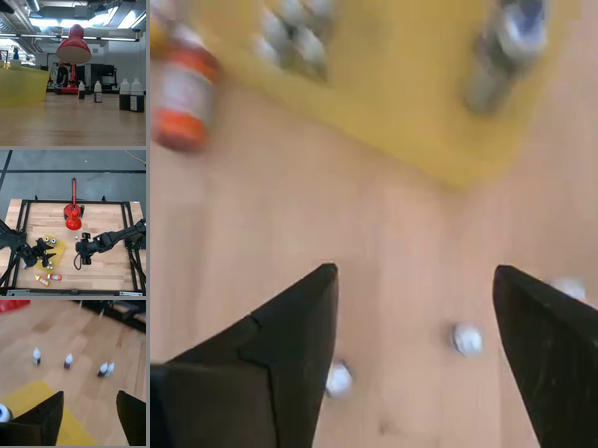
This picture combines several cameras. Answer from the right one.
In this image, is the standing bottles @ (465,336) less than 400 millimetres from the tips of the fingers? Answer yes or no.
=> yes
